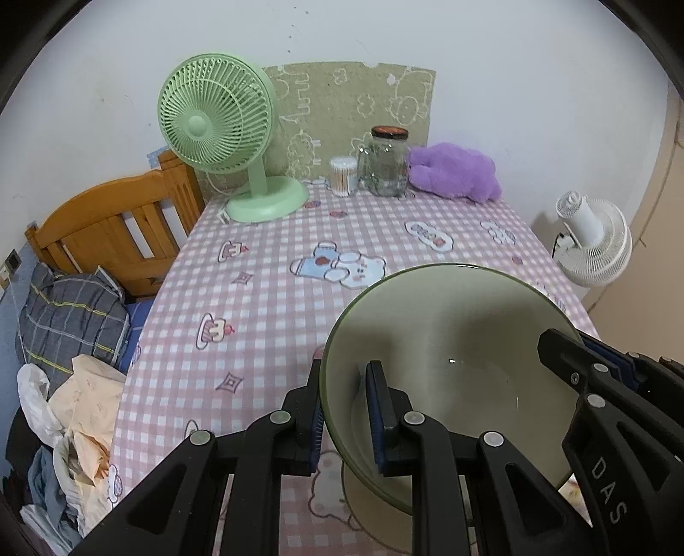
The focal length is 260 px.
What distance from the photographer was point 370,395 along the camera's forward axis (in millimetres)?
94

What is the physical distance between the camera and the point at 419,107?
0.443m

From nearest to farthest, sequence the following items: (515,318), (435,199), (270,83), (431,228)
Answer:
1. (515,318)
2. (270,83)
3. (431,228)
4. (435,199)

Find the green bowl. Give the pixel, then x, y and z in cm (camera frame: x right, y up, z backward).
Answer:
(449, 342), at (6.0, -2.5, -14.1)

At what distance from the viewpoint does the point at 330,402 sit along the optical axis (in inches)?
3.59

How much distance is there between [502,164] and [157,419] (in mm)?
855

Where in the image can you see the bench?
(107,221)

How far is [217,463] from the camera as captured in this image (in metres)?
0.061

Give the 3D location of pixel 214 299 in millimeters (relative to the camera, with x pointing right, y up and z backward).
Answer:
(-180, -1, -332)

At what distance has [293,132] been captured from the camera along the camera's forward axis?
48.0 centimetres

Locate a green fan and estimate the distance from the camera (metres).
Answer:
(222,128), 0.279 metres

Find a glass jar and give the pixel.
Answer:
(387, 163)

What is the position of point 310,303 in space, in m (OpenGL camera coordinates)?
(-0.043, -0.006, -0.327)

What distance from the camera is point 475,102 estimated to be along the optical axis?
41.7cm

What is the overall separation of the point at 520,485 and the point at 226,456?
8.4 centimetres

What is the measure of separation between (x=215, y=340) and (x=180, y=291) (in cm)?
12.1

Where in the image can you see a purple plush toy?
[453,171]

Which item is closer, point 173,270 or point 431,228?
point 173,270

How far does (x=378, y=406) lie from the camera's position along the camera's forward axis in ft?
0.277

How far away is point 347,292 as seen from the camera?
0.338m

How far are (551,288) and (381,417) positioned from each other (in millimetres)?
434

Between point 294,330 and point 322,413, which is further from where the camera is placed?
point 294,330
